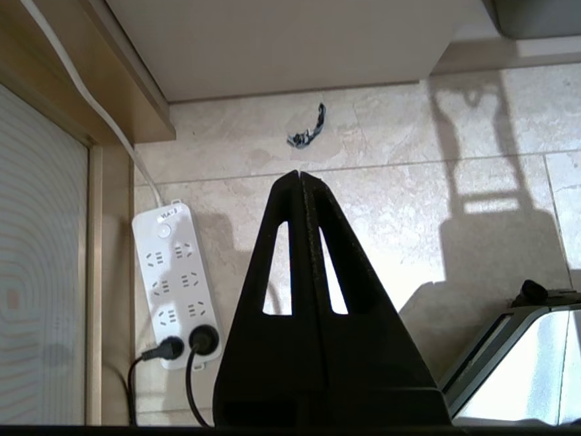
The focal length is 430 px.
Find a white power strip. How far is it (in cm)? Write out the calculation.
Location: (180, 307)
Edge pixels: (146, 293), (206, 277)
Size in pixels = √((206 − 146)² + (293 − 277)²) = 62 px
Physical size ≈ 8.2 cm
Depth = focal length × physical size / size in pixels = 430 × 8.2 / 62 = 56.9 cm
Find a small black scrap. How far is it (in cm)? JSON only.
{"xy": [298, 140], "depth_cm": 63.9}
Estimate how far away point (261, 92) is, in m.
0.638
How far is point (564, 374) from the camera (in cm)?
34.8
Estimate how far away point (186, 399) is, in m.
0.575
